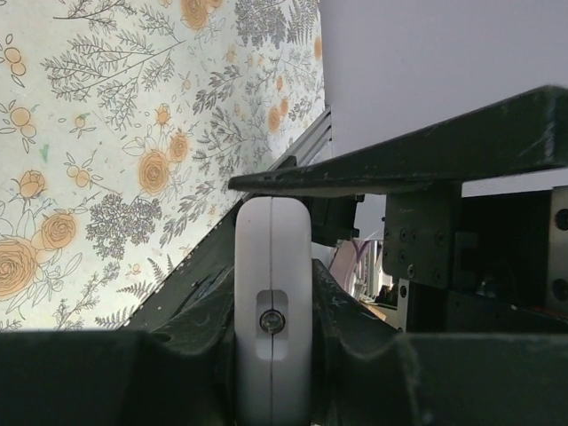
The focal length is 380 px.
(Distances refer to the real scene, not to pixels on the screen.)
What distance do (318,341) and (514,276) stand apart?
0.276ft

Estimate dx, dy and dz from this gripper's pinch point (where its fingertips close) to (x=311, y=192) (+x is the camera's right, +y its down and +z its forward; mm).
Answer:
(12, -29, 11)

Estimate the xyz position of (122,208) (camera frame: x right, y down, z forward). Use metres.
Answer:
(-0.140, -0.004, 0.334)

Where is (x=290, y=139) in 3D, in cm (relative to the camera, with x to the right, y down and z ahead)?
(1.2, -12.3, 64.3)

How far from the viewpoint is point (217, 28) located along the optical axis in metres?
0.42

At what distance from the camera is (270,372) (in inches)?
3.03

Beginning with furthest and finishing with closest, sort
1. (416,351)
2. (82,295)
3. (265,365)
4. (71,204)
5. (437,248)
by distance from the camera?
(82,295), (71,204), (437,248), (265,365), (416,351)

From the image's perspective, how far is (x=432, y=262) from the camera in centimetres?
15.4

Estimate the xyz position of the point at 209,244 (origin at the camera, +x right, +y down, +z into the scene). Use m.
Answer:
(-0.090, 0.038, 0.465)

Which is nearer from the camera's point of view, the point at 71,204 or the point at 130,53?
the point at 71,204

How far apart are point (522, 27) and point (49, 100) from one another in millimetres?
673

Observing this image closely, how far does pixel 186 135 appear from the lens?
0.40 m

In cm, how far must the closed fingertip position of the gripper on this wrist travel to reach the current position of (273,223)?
6.9

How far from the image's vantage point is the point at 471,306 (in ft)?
0.44

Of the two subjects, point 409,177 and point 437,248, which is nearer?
point 409,177

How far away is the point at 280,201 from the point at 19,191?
9.47 inches

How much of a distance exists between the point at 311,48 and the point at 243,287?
665 mm

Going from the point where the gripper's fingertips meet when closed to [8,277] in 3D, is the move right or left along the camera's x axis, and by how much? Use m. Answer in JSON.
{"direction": "left", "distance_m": 0.182}

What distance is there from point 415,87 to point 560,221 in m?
0.67

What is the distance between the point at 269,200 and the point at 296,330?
0.03 metres

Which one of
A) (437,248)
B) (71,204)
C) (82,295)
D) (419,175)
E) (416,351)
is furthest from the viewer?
(82,295)

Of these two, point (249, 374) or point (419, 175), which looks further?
point (419, 175)

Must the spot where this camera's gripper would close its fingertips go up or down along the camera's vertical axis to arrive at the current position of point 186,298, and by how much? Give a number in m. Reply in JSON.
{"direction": "down", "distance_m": 0.078}

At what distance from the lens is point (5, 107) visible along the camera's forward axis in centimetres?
23.7

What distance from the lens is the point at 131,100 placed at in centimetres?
32.6

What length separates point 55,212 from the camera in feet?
0.90

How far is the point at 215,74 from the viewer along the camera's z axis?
42.9cm
